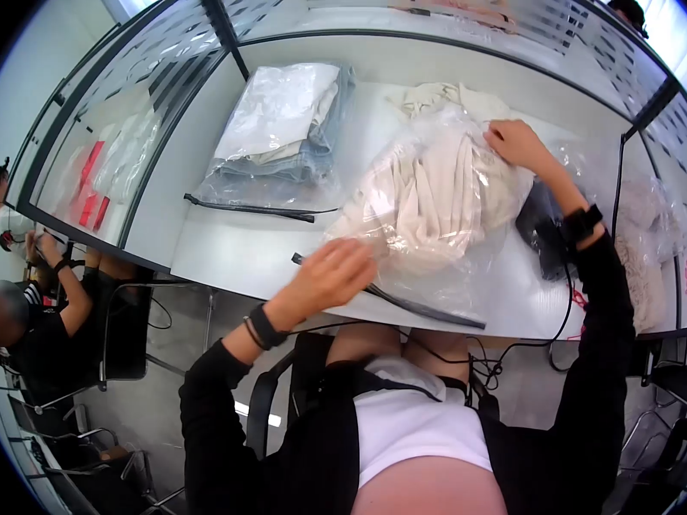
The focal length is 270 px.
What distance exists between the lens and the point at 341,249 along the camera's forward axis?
0.970 feet

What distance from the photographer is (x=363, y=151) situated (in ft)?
1.446

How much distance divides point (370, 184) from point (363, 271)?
0.120 meters

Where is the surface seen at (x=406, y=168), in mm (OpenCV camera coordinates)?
(83, -120, 334)

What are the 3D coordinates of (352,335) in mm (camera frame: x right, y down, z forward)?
(18, 174, 578)

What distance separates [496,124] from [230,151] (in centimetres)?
40.8

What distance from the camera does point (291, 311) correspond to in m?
0.304

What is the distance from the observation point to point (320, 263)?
0.287 metres

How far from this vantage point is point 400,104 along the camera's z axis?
1.475ft

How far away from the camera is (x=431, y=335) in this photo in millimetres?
572

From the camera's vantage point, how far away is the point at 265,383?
1.537 ft

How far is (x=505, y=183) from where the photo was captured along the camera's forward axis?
0.301 meters

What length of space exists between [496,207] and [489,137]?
0.349 feet

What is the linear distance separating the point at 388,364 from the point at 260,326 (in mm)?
264

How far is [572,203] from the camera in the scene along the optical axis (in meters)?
0.221

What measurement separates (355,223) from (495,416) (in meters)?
0.460

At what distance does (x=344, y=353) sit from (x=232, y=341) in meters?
0.307

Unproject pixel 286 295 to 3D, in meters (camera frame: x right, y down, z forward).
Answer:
(-0.068, 0.044, 0.305)
